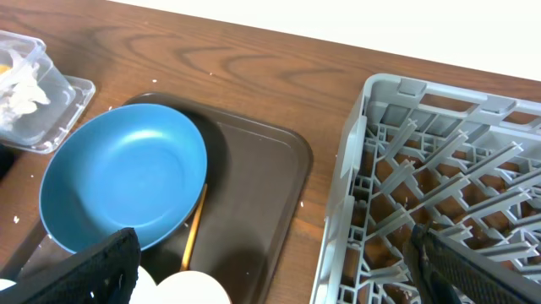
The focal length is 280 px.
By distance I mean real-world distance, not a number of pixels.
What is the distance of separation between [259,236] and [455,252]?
28.2 centimetres

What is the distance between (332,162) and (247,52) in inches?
9.95

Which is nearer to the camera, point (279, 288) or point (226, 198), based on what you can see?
point (279, 288)

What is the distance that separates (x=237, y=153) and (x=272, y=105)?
9.9 cm

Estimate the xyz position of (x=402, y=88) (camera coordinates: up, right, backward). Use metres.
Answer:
(0.076, 0.163, -0.330)

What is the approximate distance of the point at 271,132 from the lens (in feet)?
1.316

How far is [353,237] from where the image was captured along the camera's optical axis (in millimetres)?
322

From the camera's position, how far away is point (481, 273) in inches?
2.51

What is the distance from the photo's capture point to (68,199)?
34.4 centimetres

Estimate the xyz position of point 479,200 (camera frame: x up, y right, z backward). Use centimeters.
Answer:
(-6.2, 26.3, -33.7)

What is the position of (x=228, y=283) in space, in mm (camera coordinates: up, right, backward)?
(-152, -45, -313)

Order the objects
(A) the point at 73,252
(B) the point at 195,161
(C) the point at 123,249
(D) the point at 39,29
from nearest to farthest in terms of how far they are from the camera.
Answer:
(C) the point at 123,249, (A) the point at 73,252, (B) the point at 195,161, (D) the point at 39,29

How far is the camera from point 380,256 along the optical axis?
31.6 cm

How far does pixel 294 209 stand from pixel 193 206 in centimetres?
12.7

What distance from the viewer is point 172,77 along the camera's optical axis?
46.8 cm

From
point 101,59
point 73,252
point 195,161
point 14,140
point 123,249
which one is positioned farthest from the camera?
point 101,59

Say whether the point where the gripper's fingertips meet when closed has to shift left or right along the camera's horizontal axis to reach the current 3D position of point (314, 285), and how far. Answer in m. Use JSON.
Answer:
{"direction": "right", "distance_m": 0.053}

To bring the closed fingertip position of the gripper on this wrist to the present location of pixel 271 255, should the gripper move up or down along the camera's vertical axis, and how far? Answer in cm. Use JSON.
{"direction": "down", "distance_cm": 9.0}

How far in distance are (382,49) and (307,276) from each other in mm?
395

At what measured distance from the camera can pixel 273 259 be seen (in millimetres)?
323

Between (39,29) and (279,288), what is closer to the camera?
(279,288)

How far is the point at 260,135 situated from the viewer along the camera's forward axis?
40.4 centimetres

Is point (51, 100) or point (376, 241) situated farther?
point (51, 100)

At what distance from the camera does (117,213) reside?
0.353 metres

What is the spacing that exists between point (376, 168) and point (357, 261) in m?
0.124

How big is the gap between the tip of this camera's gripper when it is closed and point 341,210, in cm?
18.4

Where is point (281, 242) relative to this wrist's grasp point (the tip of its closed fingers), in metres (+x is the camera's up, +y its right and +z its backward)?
(-0.077, 0.016, -0.237)
